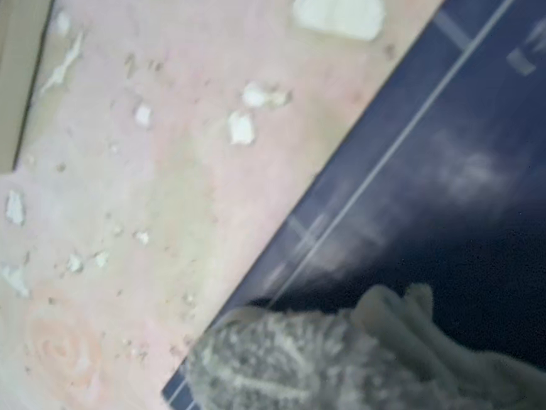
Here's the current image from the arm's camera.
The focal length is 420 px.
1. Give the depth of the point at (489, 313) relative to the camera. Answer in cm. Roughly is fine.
8 centimeters
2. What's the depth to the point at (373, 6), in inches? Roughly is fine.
4 inches
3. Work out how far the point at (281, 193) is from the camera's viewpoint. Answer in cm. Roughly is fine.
11 centimeters
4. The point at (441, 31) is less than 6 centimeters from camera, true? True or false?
false
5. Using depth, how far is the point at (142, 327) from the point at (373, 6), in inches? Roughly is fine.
4 inches
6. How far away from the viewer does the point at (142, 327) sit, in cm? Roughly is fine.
14 centimeters
